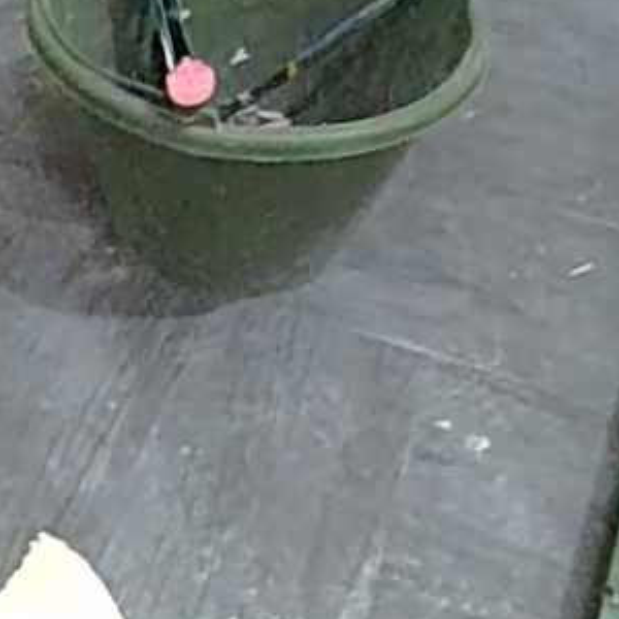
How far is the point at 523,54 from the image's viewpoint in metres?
0.93

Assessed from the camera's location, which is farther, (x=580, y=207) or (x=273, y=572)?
(x=580, y=207)

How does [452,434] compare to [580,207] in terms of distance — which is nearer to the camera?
[452,434]

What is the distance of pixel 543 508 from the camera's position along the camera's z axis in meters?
0.69

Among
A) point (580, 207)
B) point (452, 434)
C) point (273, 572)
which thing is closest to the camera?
point (273, 572)

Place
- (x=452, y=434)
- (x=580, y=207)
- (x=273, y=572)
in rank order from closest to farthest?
(x=273, y=572) < (x=452, y=434) < (x=580, y=207)

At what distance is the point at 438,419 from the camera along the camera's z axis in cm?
71.1

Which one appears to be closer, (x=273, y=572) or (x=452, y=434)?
(x=273, y=572)

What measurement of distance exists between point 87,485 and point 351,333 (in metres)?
0.19

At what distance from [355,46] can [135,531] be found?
0.32 m

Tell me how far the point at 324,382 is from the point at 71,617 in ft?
0.67

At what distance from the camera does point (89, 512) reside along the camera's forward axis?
64.0cm

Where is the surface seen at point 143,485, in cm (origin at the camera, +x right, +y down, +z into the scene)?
(-8.8, 9.2, 65.7)

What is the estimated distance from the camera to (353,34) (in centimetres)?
75.6

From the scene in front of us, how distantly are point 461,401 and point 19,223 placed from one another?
291mm

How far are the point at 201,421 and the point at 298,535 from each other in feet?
0.28

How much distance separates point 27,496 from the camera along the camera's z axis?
0.64 meters

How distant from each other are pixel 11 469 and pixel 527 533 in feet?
0.89

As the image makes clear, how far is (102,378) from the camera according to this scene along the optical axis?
0.69 m

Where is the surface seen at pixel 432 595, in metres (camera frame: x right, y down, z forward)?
(0.060, 0.141, 0.641)

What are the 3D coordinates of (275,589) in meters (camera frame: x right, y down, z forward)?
(-0.018, 0.137, 0.627)

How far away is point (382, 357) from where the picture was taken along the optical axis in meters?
0.74

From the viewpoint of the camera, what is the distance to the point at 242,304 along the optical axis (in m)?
0.74
